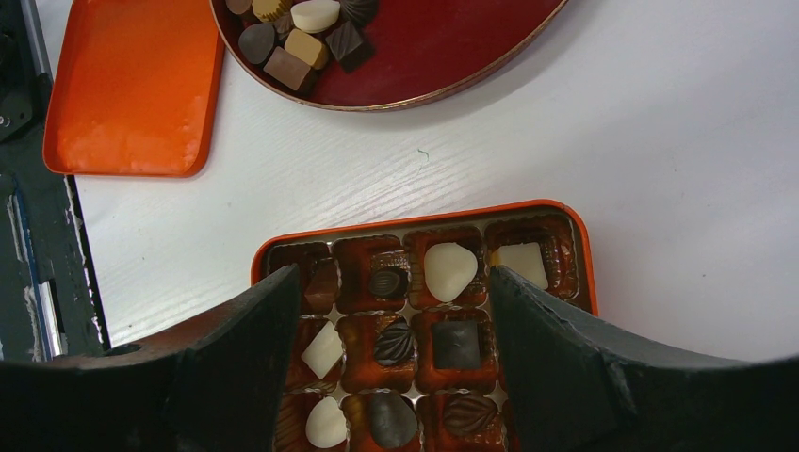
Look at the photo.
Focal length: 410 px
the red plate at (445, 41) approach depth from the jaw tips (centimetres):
19.1
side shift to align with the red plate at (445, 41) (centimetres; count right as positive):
3.4
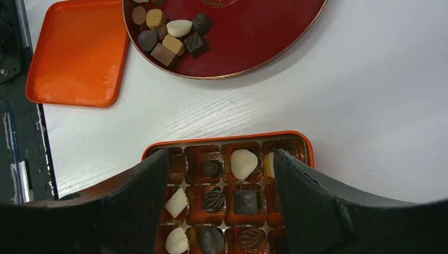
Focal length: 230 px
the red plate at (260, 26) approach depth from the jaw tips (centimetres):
21.4
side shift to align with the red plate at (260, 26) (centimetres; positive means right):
5.2
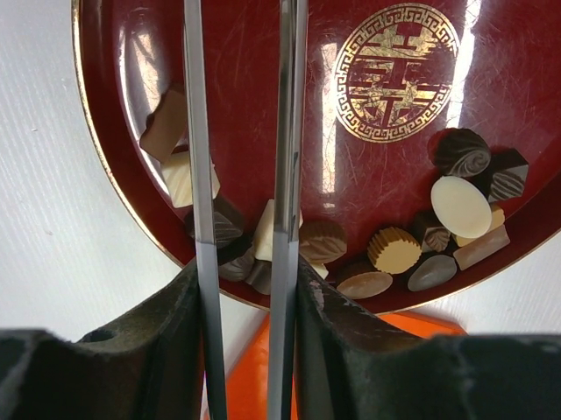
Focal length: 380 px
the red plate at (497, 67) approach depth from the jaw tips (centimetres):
10.5
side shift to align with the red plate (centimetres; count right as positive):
13.3
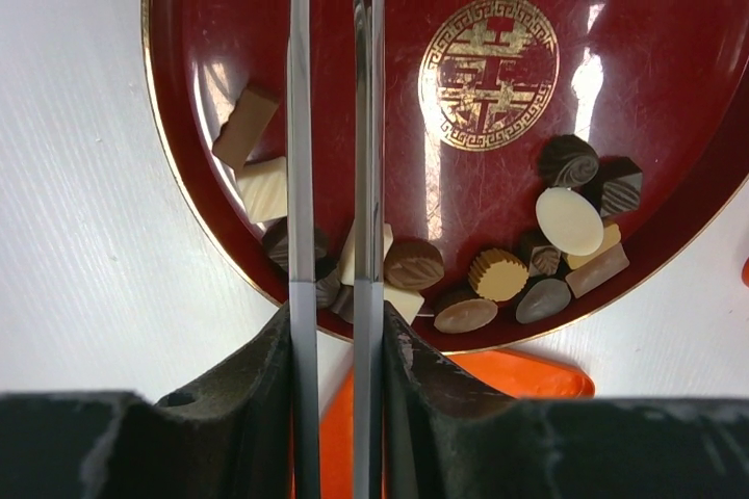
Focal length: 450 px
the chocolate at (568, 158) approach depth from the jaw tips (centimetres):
9.8
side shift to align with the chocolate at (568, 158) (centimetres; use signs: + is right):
11.6
